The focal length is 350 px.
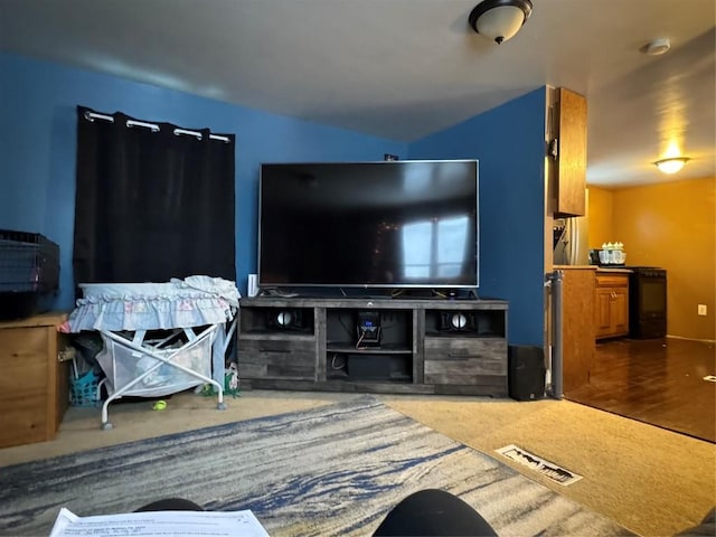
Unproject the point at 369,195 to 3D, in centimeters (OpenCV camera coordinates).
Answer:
(8, -52, 248)

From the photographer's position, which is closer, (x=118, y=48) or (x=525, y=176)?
(x=118, y=48)

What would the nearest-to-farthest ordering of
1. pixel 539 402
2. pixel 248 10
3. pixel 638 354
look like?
pixel 248 10 → pixel 539 402 → pixel 638 354

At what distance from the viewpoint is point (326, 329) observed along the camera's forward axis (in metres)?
2.33

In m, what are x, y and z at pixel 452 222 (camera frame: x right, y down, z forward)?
(0.65, -0.32, 2.42)

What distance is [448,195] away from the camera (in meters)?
2.42

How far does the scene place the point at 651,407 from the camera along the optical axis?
6.70 ft

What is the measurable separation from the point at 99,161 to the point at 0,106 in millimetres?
514

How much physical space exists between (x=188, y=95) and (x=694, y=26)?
291 cm

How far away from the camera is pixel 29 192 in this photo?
2025 millimetres

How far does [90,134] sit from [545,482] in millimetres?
2917

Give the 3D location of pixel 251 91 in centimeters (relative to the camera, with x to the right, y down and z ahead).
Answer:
(-73, -121, 239)

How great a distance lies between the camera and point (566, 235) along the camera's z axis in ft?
9.12

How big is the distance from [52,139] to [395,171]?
2.12 meters

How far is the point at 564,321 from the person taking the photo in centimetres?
227

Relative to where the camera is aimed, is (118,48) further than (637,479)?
Yes

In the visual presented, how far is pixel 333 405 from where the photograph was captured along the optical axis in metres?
1.38

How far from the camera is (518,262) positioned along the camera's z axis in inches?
95.4

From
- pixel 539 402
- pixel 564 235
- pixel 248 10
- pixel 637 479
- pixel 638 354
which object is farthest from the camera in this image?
pixel 638 354

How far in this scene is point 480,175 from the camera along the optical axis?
8.79ft

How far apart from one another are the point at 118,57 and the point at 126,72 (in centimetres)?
16

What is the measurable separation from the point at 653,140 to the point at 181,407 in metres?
4.40
